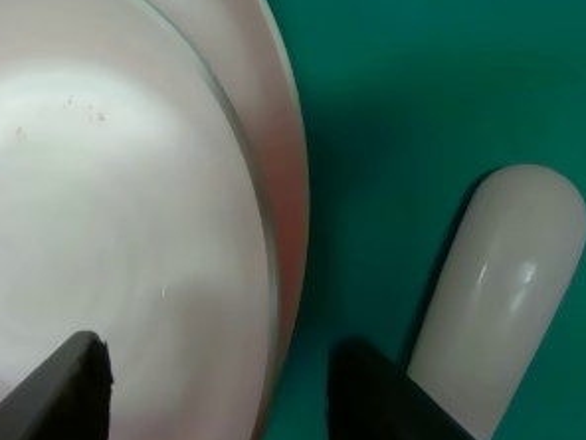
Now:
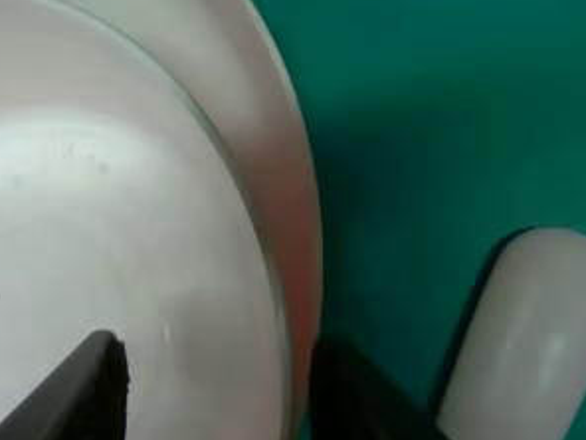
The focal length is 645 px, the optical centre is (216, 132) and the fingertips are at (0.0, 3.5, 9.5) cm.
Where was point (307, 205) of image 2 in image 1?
[300, 178]
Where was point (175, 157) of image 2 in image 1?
[175, 112]
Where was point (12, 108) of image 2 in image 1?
[14, 63]
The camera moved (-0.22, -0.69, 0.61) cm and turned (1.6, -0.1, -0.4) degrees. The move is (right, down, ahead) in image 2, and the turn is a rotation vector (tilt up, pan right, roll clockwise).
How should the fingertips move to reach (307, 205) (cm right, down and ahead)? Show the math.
Same point in image 1: (300, 178)
Lens distortion: small
Corrected for the turn = (300, 178) rotated by (-1.6, 0.1, 0.4) degrees = (301, 197)
Disparity in y = 197 - 205 = -8 px, too small to triangulate
Estimated depth ≈ 12.7 cm
Right of the camera = (x - centre x) * depth / focal length = (307 - 216) * 12.7 / 645 = 1.8 cm
Down from the camera = (y - centre y) * depth / focal length = (205 - 132) * 12.7 / 645 = 1.4 cm
Offset = (right, down, depth) - fingertips = (1.8, 1.4, 12.7) - (0.0, 3.5, 9.5) = (1.8, -2.1, 3.2) cm
Between the fingers? no
